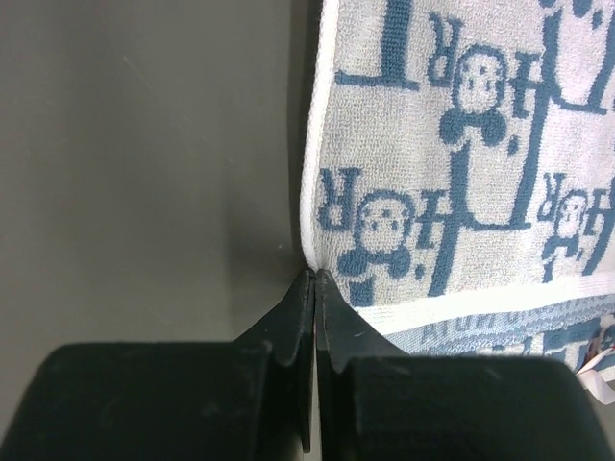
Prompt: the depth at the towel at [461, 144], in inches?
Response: About 6.0 inches from the camera.

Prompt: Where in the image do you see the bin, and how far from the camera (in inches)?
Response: No bin in view, so I can't say.

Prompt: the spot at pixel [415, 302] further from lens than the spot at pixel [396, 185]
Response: yes

